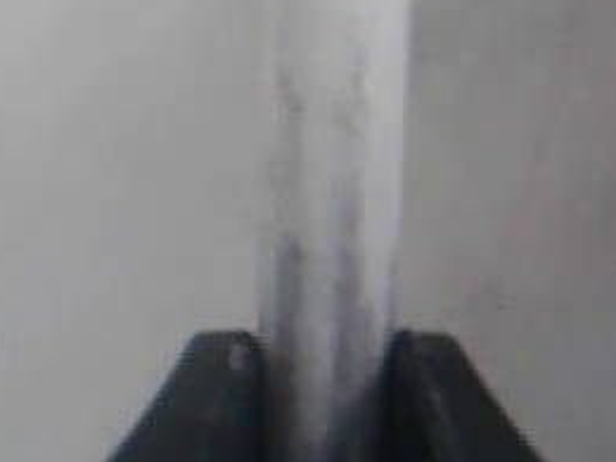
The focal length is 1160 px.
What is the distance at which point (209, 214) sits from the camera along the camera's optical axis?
244 millimetres

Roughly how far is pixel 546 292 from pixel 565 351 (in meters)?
0.01

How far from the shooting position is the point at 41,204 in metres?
0.24

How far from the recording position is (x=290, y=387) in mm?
117

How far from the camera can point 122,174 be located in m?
0.24

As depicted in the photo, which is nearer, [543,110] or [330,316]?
[330,316]

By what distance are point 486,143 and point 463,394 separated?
0.14m

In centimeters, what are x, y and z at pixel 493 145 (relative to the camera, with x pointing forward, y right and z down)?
(24.0, 3.9, -1.8)

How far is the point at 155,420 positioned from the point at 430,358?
0.088ft

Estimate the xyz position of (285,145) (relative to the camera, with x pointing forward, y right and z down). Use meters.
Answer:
(0.119, -0.002, -0.009)

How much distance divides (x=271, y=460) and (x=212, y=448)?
0.03 m

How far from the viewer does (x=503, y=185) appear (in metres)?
0.24

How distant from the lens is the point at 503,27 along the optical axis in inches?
9.34

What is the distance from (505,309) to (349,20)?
140 mm

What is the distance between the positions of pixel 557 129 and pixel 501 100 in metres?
0.01

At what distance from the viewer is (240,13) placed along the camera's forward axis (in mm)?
239

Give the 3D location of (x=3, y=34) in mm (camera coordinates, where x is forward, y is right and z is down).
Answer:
(241, -63, -41)

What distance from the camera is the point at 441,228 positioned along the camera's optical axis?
24.3 cm

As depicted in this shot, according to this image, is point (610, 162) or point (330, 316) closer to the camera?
point (330, 316)

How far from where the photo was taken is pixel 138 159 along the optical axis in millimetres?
243

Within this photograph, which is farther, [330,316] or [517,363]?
[517,363]
